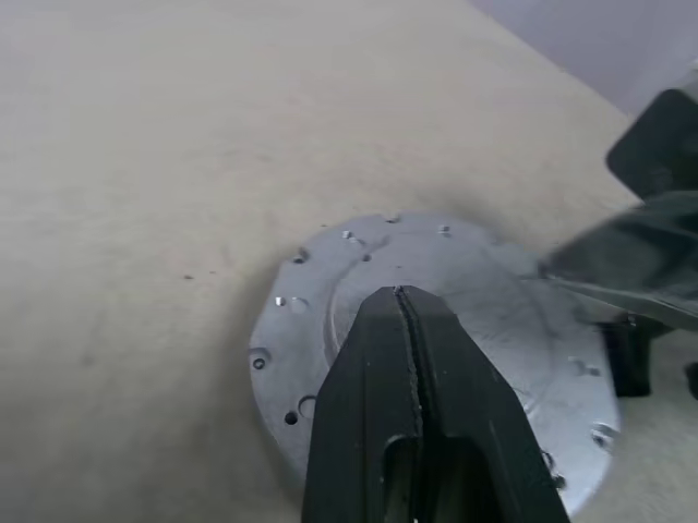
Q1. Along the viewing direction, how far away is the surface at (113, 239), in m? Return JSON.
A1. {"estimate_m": 0.153}

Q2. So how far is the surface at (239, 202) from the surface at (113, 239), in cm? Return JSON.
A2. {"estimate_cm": 5.2}

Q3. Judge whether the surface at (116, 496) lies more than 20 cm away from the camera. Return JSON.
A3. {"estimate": false}

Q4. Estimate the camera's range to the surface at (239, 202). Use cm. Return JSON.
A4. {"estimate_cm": 18.4}

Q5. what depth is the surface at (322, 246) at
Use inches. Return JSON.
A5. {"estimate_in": 5.2}

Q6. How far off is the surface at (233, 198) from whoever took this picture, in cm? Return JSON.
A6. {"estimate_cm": 18.5}

